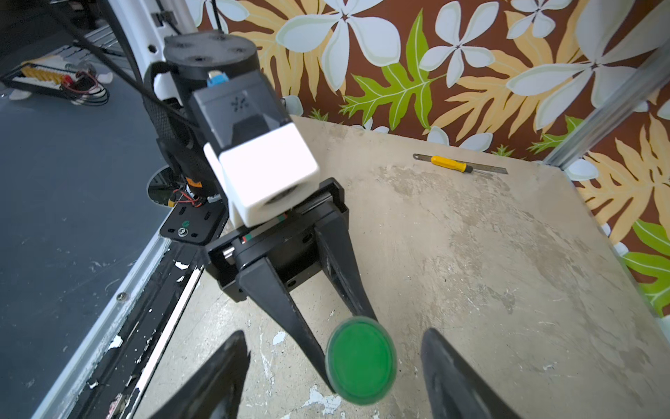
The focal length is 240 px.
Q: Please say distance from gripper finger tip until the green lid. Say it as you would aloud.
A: two centimetres
